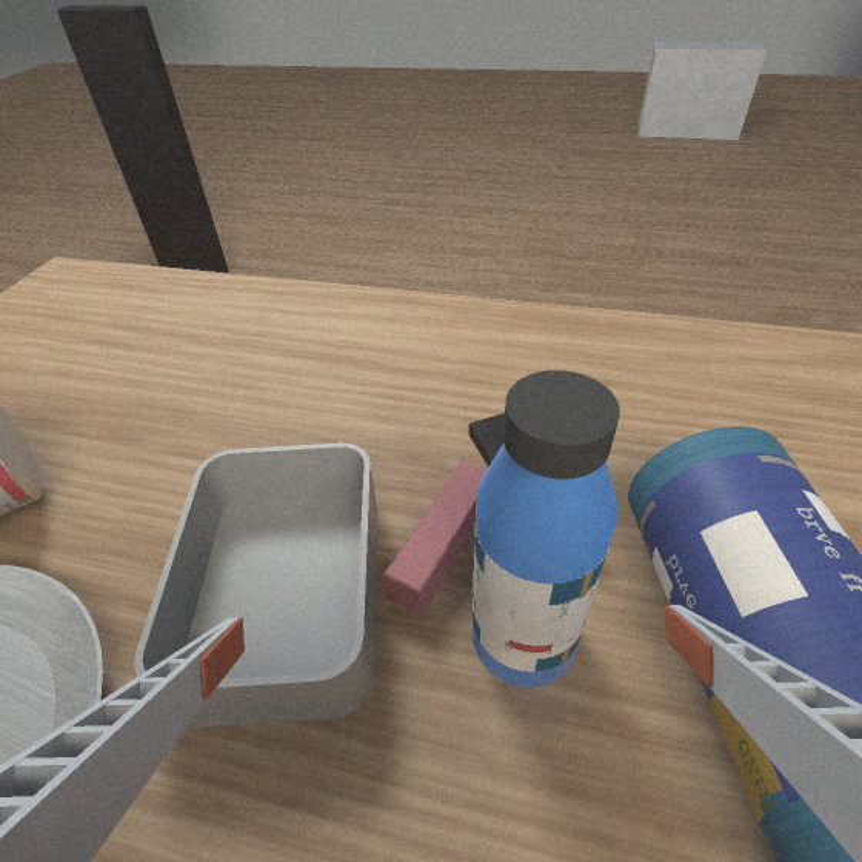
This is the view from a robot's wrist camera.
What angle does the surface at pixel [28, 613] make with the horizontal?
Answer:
21 deg
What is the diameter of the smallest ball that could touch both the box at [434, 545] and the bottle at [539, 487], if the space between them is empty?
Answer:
20 mm
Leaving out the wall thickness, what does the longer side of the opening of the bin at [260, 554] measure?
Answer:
111 mm
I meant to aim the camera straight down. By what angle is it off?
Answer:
46 deg
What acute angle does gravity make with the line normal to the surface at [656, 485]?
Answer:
63 deg
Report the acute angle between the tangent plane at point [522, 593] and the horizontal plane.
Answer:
90 deg
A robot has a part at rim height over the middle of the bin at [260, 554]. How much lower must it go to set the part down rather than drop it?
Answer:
32 mm
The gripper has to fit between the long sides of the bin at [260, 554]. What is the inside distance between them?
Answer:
77 mm
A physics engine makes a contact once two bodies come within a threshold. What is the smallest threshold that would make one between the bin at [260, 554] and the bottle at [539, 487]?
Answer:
42 mm
